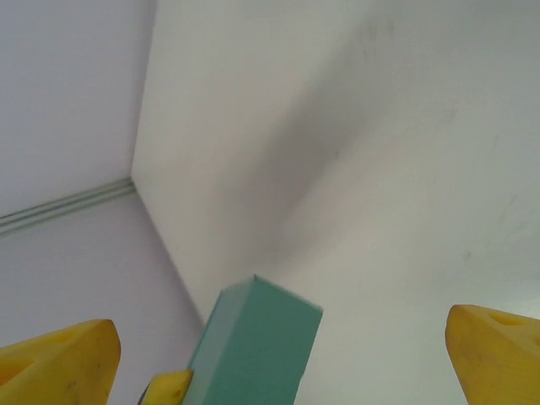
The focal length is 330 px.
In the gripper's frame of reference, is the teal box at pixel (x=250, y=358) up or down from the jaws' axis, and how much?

6.2 cm down

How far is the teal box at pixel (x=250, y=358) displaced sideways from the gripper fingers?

1.1 cm to the left

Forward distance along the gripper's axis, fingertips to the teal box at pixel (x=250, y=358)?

3.9 cm

